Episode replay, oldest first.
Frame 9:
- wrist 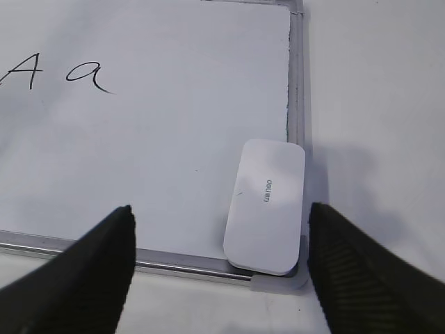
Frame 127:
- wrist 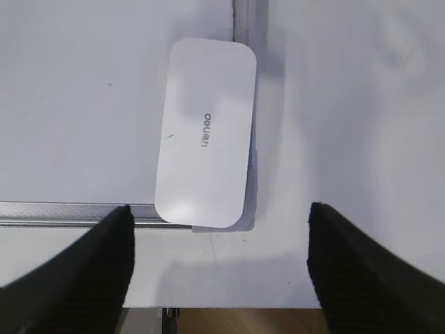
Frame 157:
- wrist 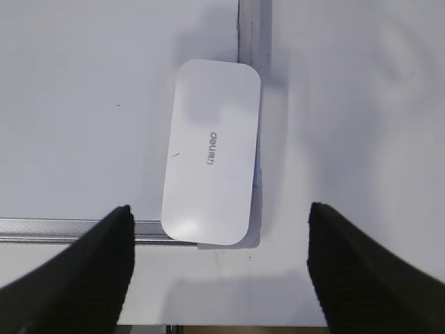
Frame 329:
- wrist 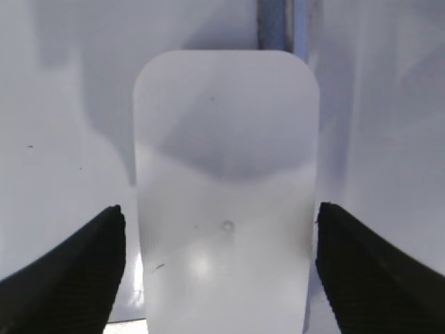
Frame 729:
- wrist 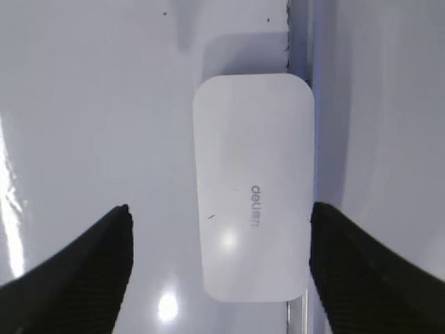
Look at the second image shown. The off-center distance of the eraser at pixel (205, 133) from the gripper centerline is 8 mm left.
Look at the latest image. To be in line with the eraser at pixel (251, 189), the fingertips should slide 18 mm right.
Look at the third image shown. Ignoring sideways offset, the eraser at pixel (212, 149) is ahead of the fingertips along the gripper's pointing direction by 119 mm.
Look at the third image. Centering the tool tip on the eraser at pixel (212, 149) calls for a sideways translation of 4 mm left.
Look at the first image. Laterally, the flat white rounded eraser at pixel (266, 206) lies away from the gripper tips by 42 mm right.
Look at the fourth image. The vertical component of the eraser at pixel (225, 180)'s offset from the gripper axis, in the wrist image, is 16 mm up.
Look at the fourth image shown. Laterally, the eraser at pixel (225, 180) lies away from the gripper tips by 2 mm right.
